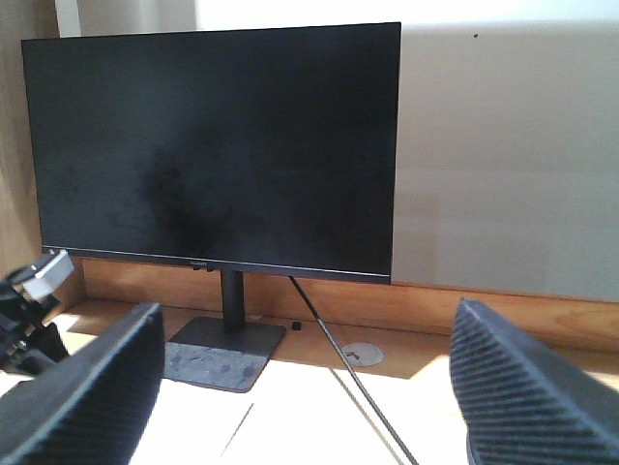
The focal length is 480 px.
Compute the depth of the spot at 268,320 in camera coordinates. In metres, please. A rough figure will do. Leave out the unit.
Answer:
0.86
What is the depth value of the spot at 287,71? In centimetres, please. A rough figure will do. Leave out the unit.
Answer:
60
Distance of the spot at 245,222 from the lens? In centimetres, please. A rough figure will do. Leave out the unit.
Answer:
65
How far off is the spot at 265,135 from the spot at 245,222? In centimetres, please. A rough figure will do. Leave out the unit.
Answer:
12
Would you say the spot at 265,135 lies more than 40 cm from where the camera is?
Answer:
yes
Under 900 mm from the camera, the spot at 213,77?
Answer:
yes
